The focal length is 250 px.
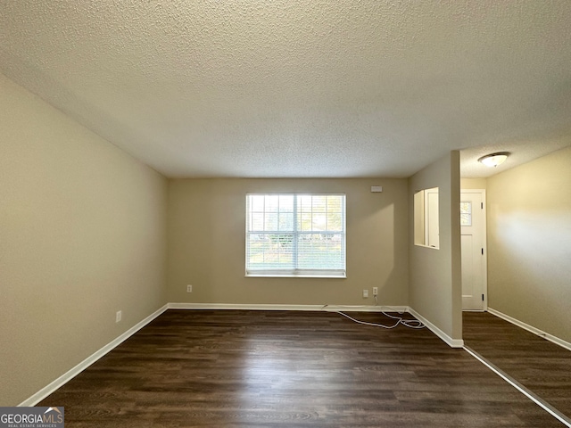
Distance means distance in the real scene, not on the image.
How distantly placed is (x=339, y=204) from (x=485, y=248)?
8.21ft

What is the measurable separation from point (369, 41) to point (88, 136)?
2572 millimetres

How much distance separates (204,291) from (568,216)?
501 centimetres

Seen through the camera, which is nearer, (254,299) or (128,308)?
(128,308)

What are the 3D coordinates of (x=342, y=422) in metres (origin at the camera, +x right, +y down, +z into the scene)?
(0.40, 1.47, 1.79)

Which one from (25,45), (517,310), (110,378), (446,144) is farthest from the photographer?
(517,310)

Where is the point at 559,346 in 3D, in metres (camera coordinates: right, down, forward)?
(3.20, 1.55, 2.95)

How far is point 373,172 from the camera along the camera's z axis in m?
3.87

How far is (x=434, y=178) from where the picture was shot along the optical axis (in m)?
3.36

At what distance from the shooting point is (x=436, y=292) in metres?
3.26

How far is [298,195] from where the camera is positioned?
172 inches

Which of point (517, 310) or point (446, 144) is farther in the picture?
point (517, 310)

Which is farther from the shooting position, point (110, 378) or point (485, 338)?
point (485, 338)

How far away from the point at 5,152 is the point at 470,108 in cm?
330

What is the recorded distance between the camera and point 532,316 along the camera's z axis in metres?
3.40

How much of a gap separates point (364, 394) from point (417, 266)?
2.33 m

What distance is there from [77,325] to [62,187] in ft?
4.06

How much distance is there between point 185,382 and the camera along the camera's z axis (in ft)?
7.28

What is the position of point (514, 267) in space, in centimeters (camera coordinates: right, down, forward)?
(335, 79, 370)

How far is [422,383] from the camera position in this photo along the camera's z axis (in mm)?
2227

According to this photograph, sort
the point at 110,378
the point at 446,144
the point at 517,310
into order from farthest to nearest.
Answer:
the point at 517,310
the point at 446,144
the point at 110,378

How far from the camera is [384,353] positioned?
2.75 metres

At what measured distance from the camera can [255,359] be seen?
2.61 metres
